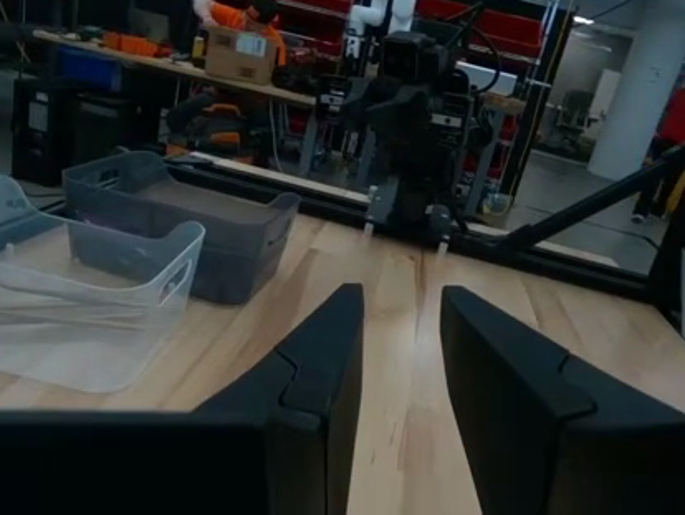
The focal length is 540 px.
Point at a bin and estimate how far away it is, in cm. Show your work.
Location: (242, 234)
Edges: (65, 194), (280, 255)
Size in pixels = √((280 - 65)² + (255 - 194)²) = 223 px
Physical size ≈ 19.8 cm
Depth = focal length · physical size / size in pixels = 540 · 19.8 / 223 = 47.9 cm
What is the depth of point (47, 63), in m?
3.312
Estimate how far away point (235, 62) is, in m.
2.714
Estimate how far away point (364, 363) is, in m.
0.450
